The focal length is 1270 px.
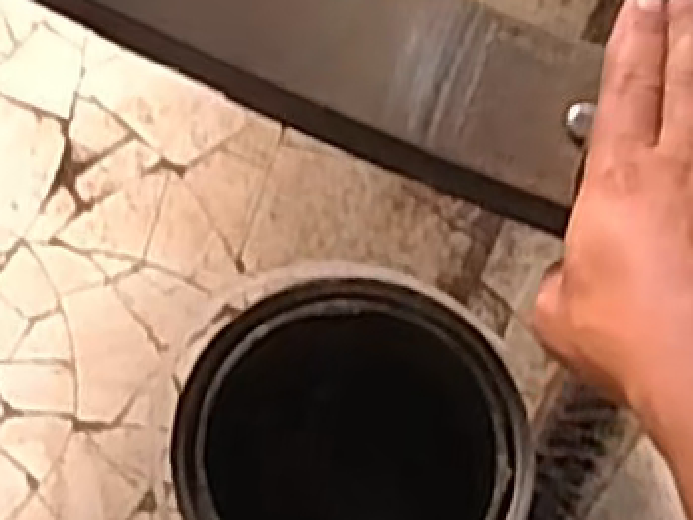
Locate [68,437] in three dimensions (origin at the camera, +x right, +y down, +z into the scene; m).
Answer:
(-0.151, 0.097, 0.682)

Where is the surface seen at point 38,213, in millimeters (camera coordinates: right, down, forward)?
(-175, -27, 711)

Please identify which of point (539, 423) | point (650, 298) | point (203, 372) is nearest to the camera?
point (650, 298)

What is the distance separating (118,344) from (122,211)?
0.252ft

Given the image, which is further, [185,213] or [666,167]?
[185,213]

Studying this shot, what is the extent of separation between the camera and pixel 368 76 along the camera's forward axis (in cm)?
46.1

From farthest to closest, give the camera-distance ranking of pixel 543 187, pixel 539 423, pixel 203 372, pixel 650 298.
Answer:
pixel 539 423
pixel 203 372
pixel 543 187
pixel 650 298

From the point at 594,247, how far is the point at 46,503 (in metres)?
0.371

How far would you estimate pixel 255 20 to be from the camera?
459 millimetres

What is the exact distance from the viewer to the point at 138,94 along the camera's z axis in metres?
0.729

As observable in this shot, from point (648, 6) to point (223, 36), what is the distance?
6.17 inches

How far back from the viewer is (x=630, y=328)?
0.407 metres

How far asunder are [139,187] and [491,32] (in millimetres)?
304

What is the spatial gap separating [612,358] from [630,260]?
34 millimetres

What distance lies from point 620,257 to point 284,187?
326 mm

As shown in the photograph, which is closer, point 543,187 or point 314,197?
point 543,187

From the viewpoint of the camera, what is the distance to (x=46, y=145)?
720 millimetres

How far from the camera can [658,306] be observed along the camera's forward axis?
40.6 cm

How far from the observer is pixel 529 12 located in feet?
2.469

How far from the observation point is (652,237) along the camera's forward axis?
0.421 metres

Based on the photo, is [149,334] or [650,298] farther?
[149,334]

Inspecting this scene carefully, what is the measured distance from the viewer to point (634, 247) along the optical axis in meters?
0.421

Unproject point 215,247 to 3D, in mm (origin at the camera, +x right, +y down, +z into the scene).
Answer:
(-74, -7, 711)
